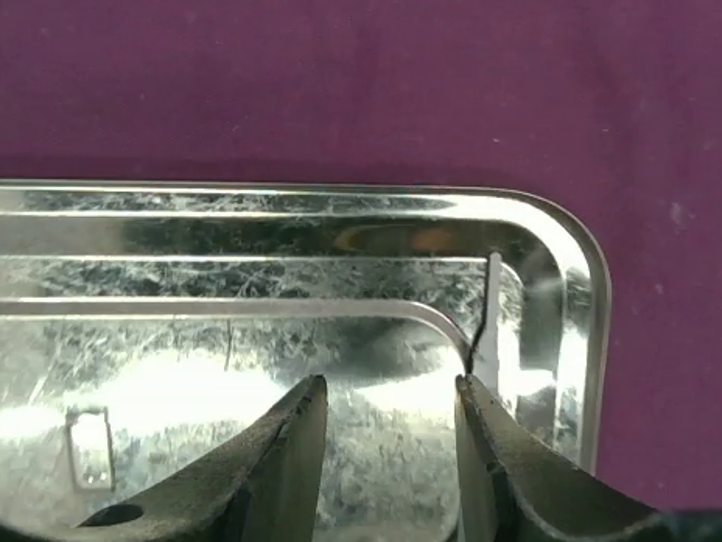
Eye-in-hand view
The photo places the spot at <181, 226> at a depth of 0.18m.
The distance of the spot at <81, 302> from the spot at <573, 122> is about 0.15m.
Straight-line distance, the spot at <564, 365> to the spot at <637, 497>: 0.06m.
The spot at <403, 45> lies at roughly 0.17m from the camera.
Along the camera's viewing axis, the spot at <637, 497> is 0.20m out.
